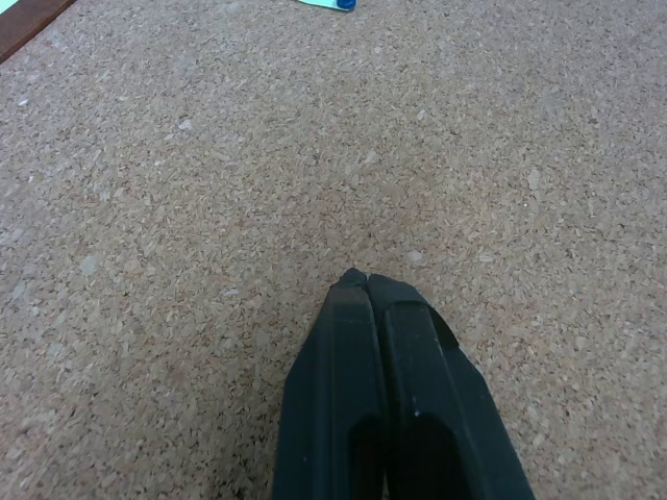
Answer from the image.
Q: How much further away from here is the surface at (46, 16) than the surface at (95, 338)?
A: roughly 5.8 centimetres
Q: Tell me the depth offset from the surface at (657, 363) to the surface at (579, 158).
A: roughly 3.0 centimetres
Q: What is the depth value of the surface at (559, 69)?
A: roughly 14.9 centimetres
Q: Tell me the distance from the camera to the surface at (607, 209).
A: roughly 12.0 centimetres
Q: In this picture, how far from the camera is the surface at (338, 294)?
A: roughly 9.0 centimetres
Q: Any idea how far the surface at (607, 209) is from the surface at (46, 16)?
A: roughly 21.4 centimetres
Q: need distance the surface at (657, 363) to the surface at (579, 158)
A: roughly 6.4 centimetres
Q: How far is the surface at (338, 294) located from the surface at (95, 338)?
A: roughly 6.3 centimetres
